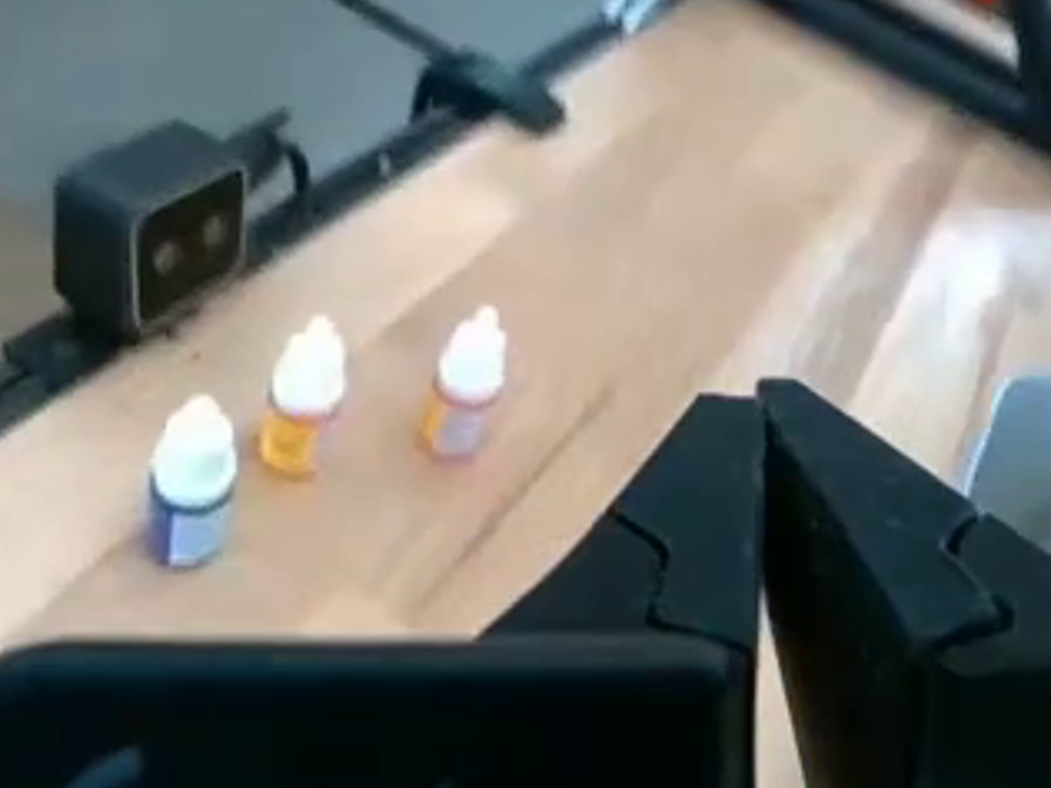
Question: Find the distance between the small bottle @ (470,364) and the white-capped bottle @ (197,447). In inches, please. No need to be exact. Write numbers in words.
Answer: three inches

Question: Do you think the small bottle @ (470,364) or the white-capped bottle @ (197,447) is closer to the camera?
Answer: the white-capped bottle

